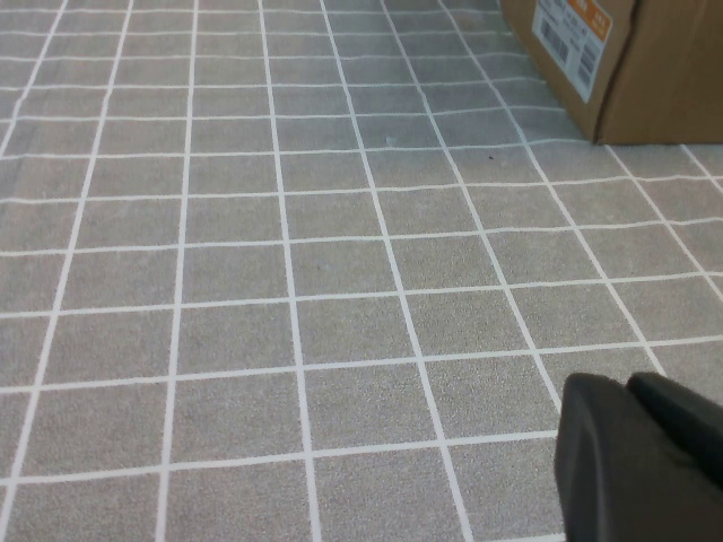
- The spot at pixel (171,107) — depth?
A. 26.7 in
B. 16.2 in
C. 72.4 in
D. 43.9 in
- B. 16.2 in
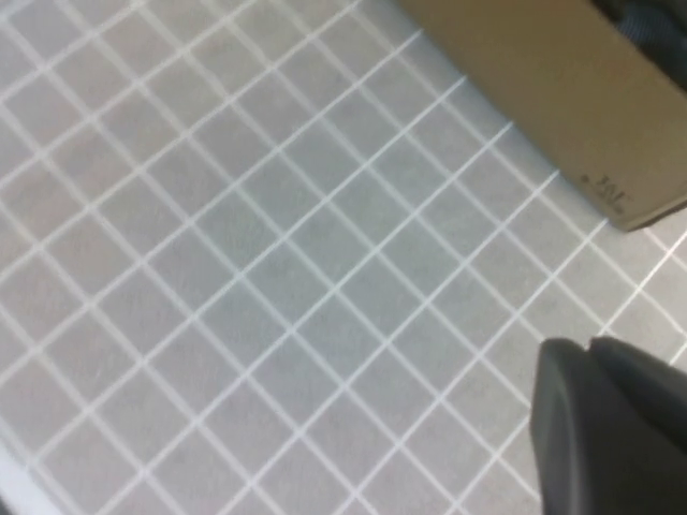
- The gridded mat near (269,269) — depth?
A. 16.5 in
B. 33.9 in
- A. 16.5 in
